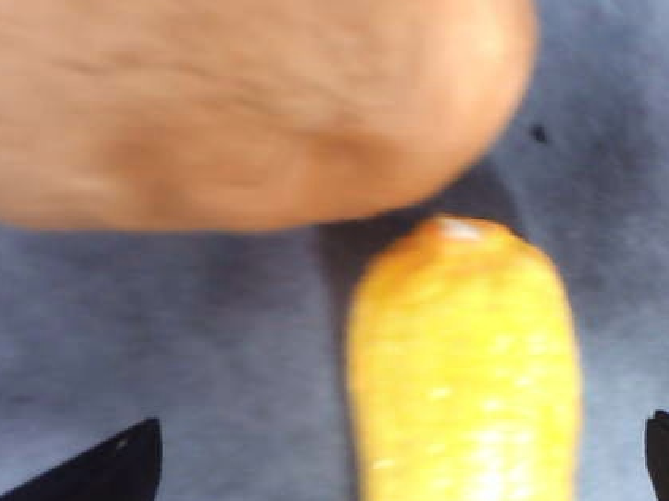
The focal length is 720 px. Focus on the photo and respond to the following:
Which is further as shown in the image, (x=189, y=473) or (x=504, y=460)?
(x=189, y=473)

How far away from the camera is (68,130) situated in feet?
0.321

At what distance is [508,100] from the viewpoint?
0.109 metres

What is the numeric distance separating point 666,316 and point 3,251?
0.469ft

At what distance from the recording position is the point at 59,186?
0.102 meters

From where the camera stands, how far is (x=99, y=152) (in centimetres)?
9.9

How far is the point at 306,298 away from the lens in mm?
156

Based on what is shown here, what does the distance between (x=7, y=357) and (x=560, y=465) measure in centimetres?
11.5

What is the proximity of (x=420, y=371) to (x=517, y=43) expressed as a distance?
5.4cm

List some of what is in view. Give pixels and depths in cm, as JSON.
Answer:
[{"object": "potato", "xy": [206, 62], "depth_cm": 9.5}, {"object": "corn", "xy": [466, 452], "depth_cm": 11.8}]

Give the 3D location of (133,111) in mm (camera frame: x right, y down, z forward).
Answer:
(-25, -18, 97)

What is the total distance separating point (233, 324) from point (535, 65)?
84 mm

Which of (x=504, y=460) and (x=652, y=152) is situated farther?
(x=652, y=152)

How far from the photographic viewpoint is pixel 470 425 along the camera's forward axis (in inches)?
4.61

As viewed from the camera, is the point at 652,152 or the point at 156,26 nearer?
the point at 156,26

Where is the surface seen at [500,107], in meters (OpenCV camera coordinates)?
(0.025, -0.022, 0.109)

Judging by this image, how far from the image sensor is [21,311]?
0.515ft

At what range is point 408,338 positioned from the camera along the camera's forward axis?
0.118m
